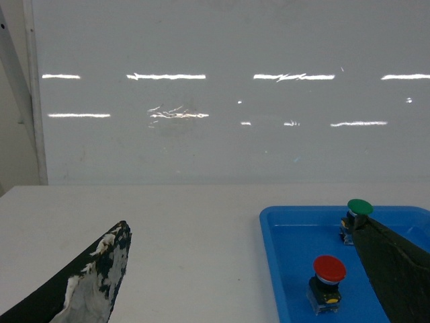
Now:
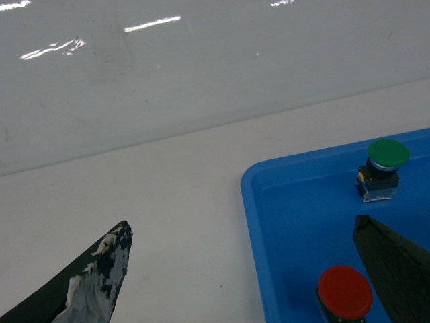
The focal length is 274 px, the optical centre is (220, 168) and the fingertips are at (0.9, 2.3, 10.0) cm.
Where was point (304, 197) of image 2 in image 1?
[303, 235]
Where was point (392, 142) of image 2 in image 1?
[363, 201]
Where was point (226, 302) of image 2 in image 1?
[242, 289]
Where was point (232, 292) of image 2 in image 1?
[247, 284]
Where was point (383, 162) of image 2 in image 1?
[357, 211]
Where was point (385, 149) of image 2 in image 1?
[359, 203]
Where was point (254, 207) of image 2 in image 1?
[270, 230]
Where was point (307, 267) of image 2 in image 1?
[303, 276]
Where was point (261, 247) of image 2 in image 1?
[274, 253]
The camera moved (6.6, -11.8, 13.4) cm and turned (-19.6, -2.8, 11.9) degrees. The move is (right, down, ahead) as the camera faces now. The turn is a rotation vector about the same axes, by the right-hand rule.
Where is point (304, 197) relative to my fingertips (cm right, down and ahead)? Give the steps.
In image 1: (303, 235)
Lens distortion: small
With the camera's turn undone = (303, 235) rotated by (19.6, 2.8, -11.9) degrees = (319, 121)
Shift in y = 121 - 197 = -76 px
Pixels from centre = 121 - 168 = -47 px
Depth = (focal length · move down - pixels from centre · move ahead) / shift = (274 · (-11.8) - (-47) · 13.4) / (-76) = (-3233.2 - (-629.8)) / (-76) = -2603.4 / (-76) = 34.3 cm
Right of the camera = (x - centre x) · depth / focal length = (304 - 220) · 34.3 / 274 = 10.5 cm
Down from the camera = (y - centre y) · depth / focal length = (197 - 168) · 34.3 / 274 = 3.6 cm
Offset = (right, down, depth) - fingertips = (10.5, 3.6, 34.3) - (0.9, 2.3, 10.0) = (9.6, 1.3, 24.3) cm
Is that point where the fingertips would close? no
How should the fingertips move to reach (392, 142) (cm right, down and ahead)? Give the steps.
In image 1: (363, 201)
Lens distortion: small
With the camera's turn undone = (363, 201) rotated by (19.6, 2.8, -11.9) degrees = (380, 72)
Shift in y = 72 - 142 = -70 px
Pixels from centre = 72 - 168 = -96 px
Depth = (focal length · move down - pixels from centre · move ahead) / shift = (274 · (-11.8) - (-96) · 13.4) / (-70) = (-3233.2 - (-1286.4)) / (-70) = -1946.8 / (-70) = 27.8 cm
Right of the camera ≈ 17.7 cm
Down from the camera ≈ -2.7 cm
Offset = (right, down, depth) - fingertips = (17.7, -2.7, 27.8) - (0.9, 2.3, 10.0) = (16.8, -5.0, 17.8) cm
Is that point where the fingertips would close? no
